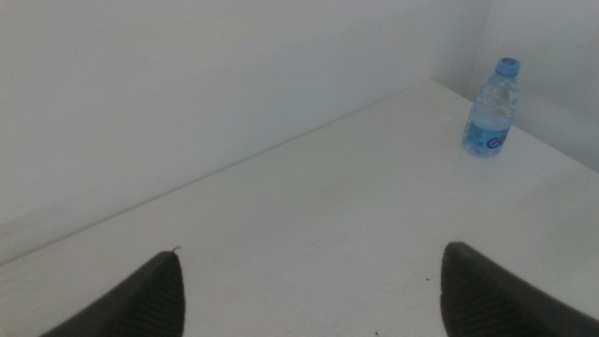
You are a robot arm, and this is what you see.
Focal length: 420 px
From where the picture was taken, the bottle at 491,116 is about 0.654 m away.
From one end to the other, the bottle at 491,116 is roughly 0.160 m.
